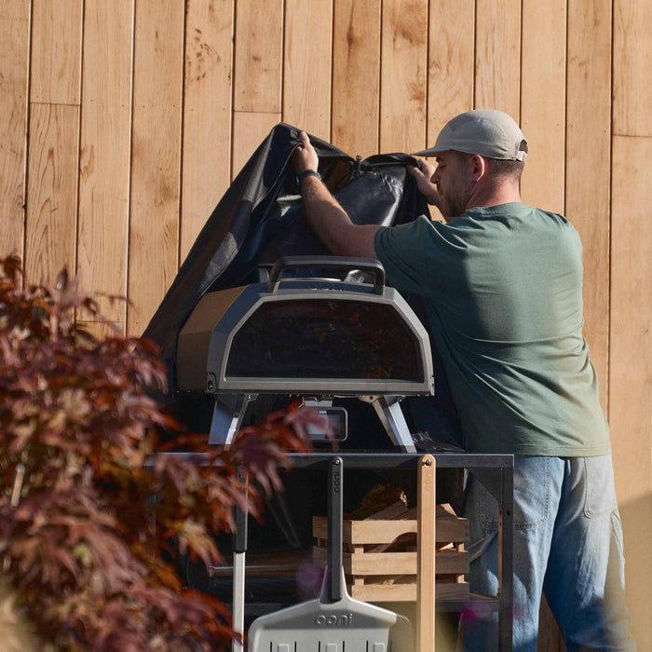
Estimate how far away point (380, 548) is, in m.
5.152
